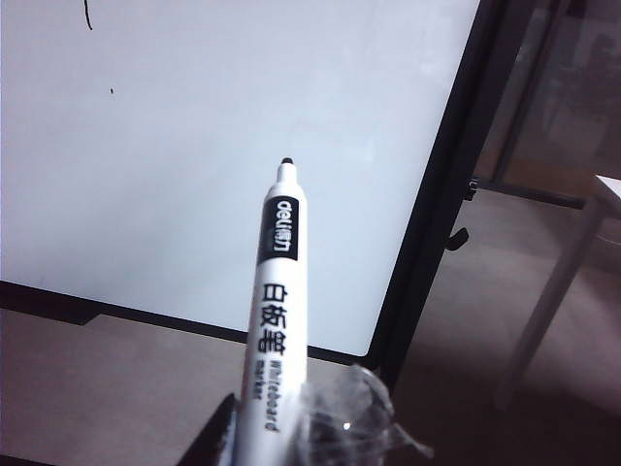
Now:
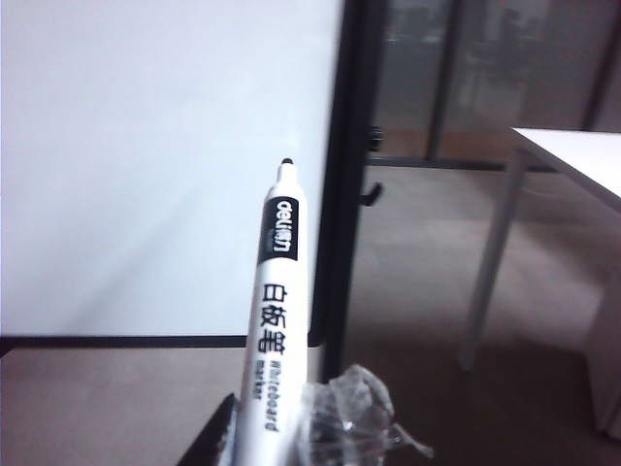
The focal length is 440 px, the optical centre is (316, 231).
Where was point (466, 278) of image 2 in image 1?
[514, 313]
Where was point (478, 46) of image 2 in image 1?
[566, 74]
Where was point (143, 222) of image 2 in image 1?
[234, 229]
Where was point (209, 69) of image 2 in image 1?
[325, 100]
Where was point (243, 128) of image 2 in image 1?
[345, 158]
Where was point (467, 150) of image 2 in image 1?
[535, 180]
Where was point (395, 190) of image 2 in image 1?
hidden
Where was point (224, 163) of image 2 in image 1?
[320, 188]
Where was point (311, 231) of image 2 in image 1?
[390, 263]
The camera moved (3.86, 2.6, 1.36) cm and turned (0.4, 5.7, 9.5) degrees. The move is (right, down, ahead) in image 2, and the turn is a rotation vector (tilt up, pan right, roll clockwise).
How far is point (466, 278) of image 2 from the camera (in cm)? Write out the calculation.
Same point in image 1: (514, 313)
Lens distortion: small
Corrected for the turn = (514, 313) rotated by (-0.4, -5.7, -9.5) degrees = (474, 284)
Disparity in x = 474 - 466 = 8 px, too small to triangulate
Depth by eye ≈ 188.5 cm
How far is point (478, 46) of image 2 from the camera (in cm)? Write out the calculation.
Same point in image 1: (566, 74)
Lens distortion: small
Corrected for the turn = (566, 74) rotated by (-0.4, -5.7, -9.5) degrees = (484, 51)
Disparity in x = 484 - 478 = 6 px, too small to triangulate
Depth by eye ≈ 281.2 cm
